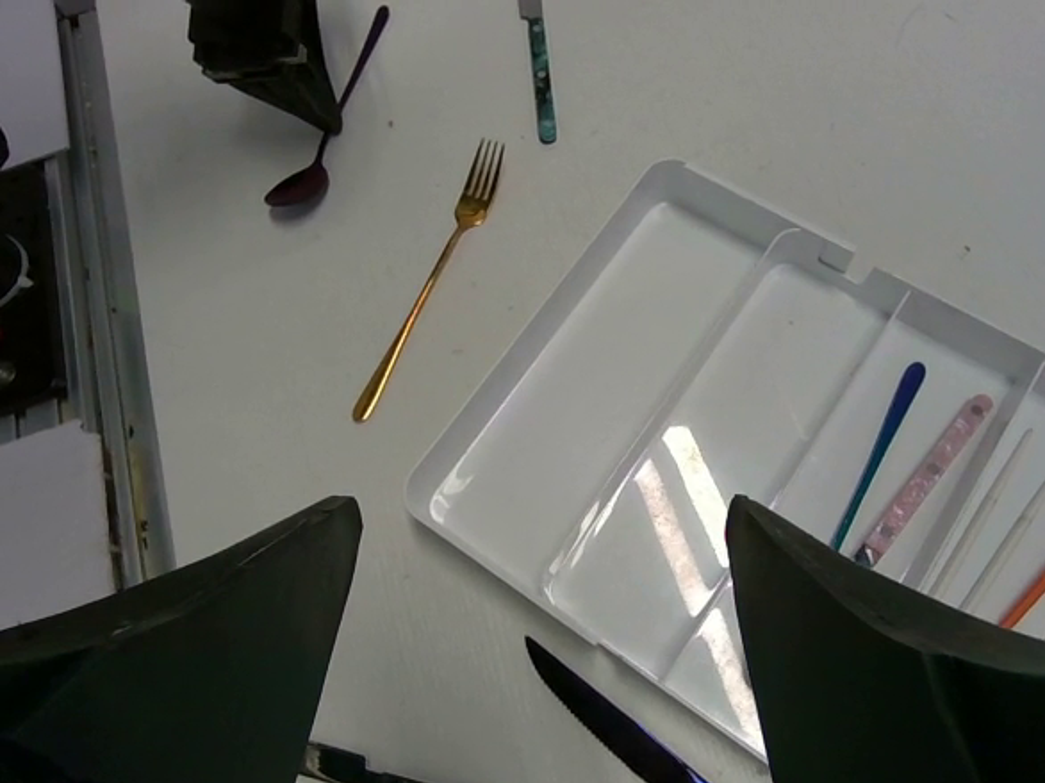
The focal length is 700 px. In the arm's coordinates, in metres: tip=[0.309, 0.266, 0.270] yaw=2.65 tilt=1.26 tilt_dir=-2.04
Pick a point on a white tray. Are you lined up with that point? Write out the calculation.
White tray: at (707, 361)
Where the gripper would land if lowered straight down: (594, 633)
Gap right in the picture ≈ 0.069 m
Gap up in the picture ≈ 0.161 m
Picture right, in the arm's axes = (cos(yaw), sin(yaw)) = (cos(2.65), sin(2.65)) = (-0.882, 0.472)
Picture up, in the arm's axes = (-sin(yaw), cos(yaw)) = (-0.472, -0.882)
Move = gap right × picture right + gap up × picture up = 0.069 × (-0.882, 0.472) + 0.161 × (-0.472, -0.882) = (-0.137, -0.109) m
Goal = tip + move = (0.309, 0.266) + (-0.137, -0.109) = (0.172, 0.157) m
Distance to move = √((-0.137)² + (-0.109)²) = 0.175 m
Lined up (within 0.02 m)? 0.175 ≥ 0.02, so no
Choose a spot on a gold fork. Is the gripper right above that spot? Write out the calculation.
Gold fork: at (482, 182)
Where the gripper would land if lowered straight down: (594, 633)
Gap right in the picture ≈ -0.077 m
Gap up in the picture ≈ 0.305 m
Picture right, in the arm's axes = (cos(yaw), sin(yaw)) = (cos(2.65), sin(2.65)) = (-0.882, 0.472)
Picture up, in the arm's axes = (-sin(yaw), cos(yaw)) = (-0.472, -0.882)
Move = gap right × picture right + gap up × picture up = -0.077 × (-0.882, 0.472) + 0.305 × (-0.472, -0.882) = (-0.076, -0.305) m
Goal = tip + move = (0.309, 0.266) + (-0.076, -0.305) = (0.233, -0.039) m
Distance to move = √((-0.076)² + (-0.305)²) = 0.314 m
Lined up (within 0.02 m)? 0.314 ≥ 0.02, so no
